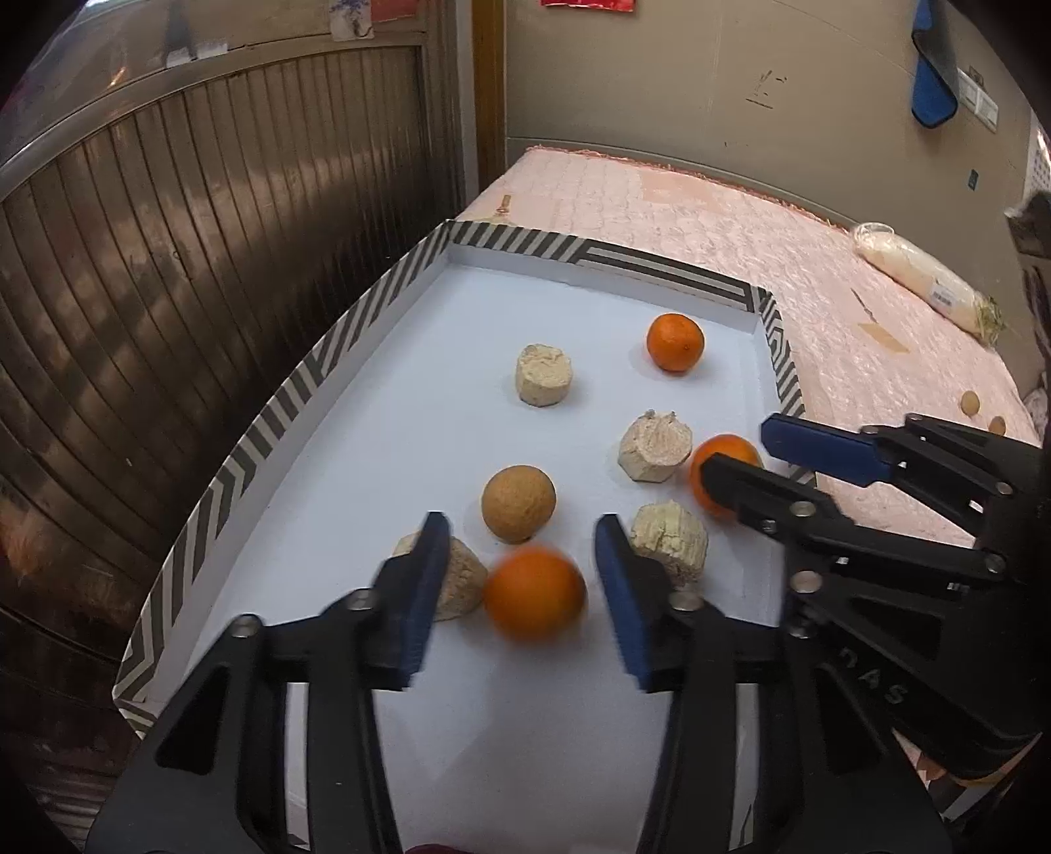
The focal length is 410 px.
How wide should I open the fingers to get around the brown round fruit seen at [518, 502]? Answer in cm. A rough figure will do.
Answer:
3 centimetres
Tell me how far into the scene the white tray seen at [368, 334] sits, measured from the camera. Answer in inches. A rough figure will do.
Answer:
8 inches
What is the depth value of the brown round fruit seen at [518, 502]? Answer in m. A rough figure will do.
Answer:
0.14 metres
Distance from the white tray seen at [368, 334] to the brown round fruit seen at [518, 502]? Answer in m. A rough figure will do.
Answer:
0.13 metres
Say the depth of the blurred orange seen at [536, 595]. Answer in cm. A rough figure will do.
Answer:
11 centimetres
